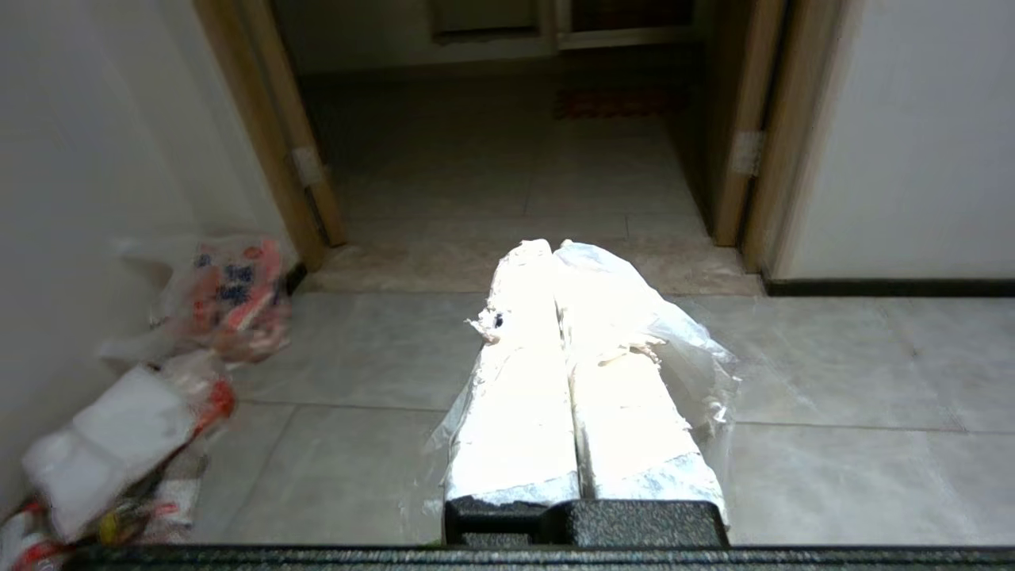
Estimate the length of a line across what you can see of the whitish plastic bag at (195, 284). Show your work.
Physical size ≈ 23.9 cm
Edges: (195, 236), (195, 347)
Size in the image = 347 - 236 = 111 px
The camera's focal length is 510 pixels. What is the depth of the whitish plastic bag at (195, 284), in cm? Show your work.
Depth = focal length × physical size / size in the image = 510 × 23.9 / 111 = 109.8 cm
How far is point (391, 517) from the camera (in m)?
0.830
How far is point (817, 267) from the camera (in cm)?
110.1
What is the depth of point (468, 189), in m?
1.731
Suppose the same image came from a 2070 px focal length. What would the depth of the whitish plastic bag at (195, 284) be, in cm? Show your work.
Depth = focal length × physical size / size in the image = 2070 × 23.9 / 111 = 445.7 cm
